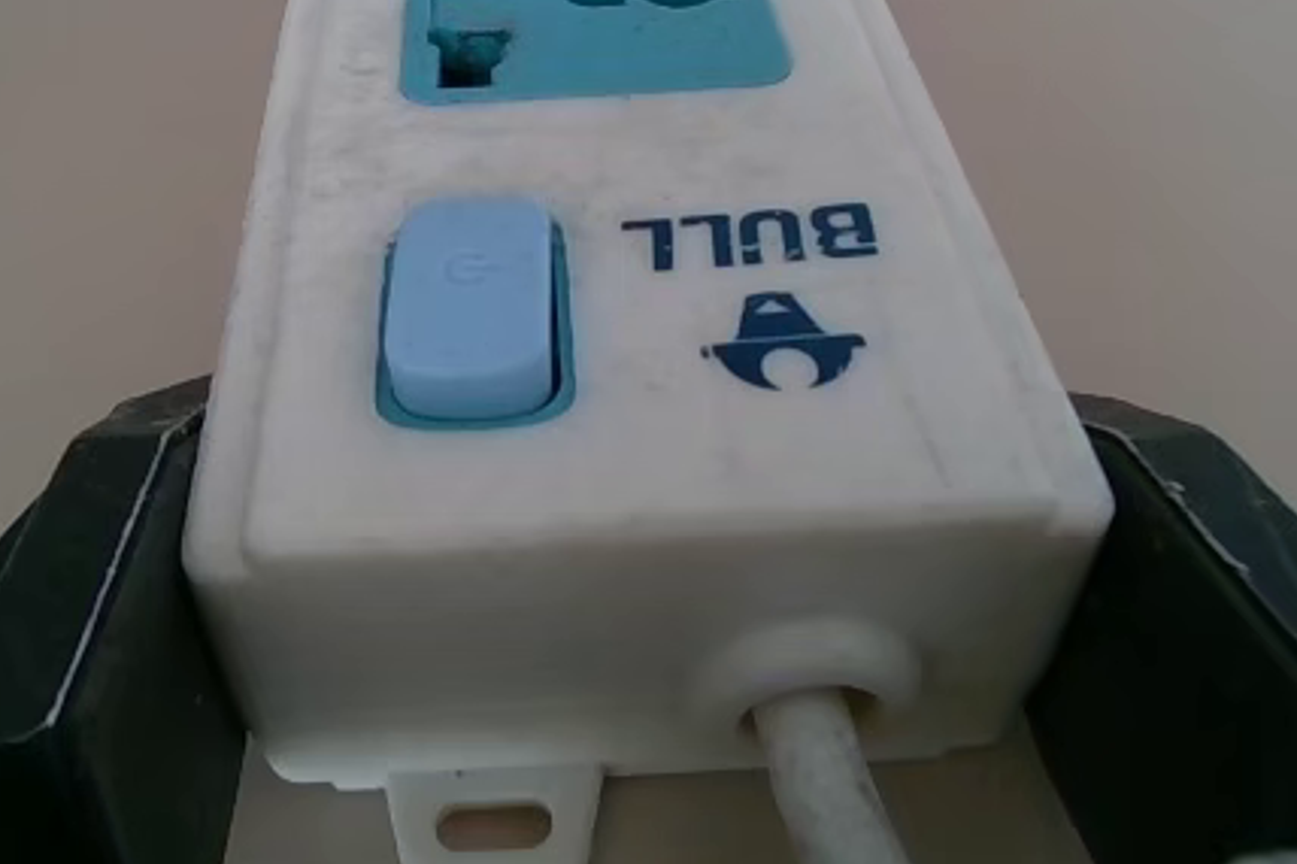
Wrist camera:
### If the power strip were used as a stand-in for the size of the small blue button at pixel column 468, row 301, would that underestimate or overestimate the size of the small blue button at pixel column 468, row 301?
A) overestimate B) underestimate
A)

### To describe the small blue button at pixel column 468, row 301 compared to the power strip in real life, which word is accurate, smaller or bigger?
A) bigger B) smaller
B)

